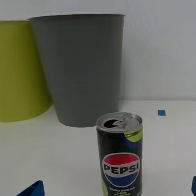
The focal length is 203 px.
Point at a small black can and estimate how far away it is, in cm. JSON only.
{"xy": [120, 165], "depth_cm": 22.0}
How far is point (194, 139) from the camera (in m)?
0.384
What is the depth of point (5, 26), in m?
0.401
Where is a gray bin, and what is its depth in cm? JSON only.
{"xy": [80, 66], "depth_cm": 39.1}
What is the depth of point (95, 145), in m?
0.379
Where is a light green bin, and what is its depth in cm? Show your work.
Position in the image: (17, 70)
Opposite edges: (23, 21), (23, 119)
Size in the image = 119 - 21 = 98 px
Actual size: about 22.6 cm
Depth = focal length * actual size / size in the image = 203 * 22.6 / 98 = 46.8 cm
